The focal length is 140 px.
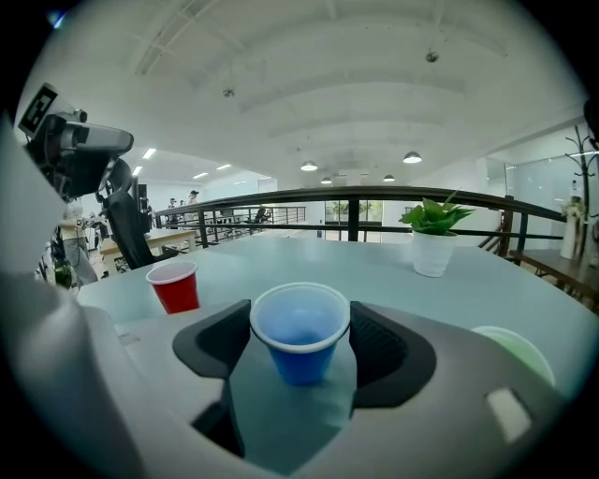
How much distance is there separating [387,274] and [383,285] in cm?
5.8

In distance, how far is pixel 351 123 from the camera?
3.631m

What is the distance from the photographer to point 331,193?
776mm

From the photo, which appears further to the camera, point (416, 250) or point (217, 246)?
point (217, 246)

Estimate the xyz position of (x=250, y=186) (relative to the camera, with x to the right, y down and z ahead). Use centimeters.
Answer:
(-231.1, -217.1, 616.4)

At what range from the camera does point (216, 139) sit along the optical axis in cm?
287.7

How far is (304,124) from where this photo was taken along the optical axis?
3832mm

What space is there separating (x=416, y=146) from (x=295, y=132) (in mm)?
4381

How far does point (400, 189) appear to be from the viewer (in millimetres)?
653

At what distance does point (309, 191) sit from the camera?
816 millimetres

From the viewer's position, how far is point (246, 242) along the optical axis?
0.676 metres

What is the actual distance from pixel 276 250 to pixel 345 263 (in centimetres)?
27.5

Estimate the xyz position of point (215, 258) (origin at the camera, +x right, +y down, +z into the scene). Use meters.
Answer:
(-0.299, 0.089, 0.452)

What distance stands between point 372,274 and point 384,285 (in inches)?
2.16

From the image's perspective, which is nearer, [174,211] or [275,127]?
[174,211]

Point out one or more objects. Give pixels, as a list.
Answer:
- blue cup (300,330)

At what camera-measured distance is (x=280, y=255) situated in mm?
490

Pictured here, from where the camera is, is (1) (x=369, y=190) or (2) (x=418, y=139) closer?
(1) (x=369, y=190)
